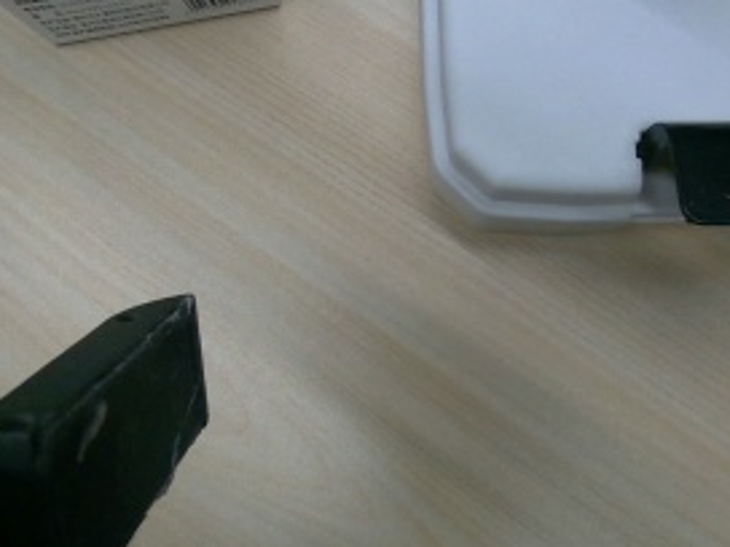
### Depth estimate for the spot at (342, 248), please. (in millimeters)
I'd say 184 mm.

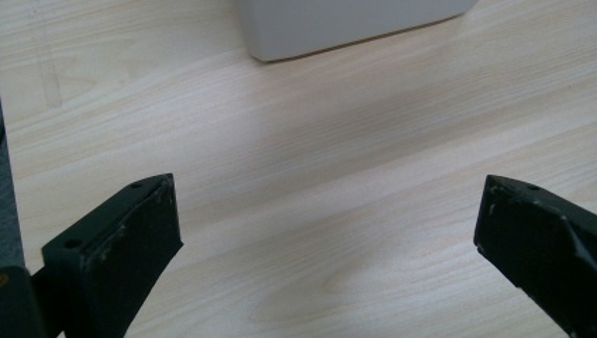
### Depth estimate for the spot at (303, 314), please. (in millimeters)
I'd say 167 mm.

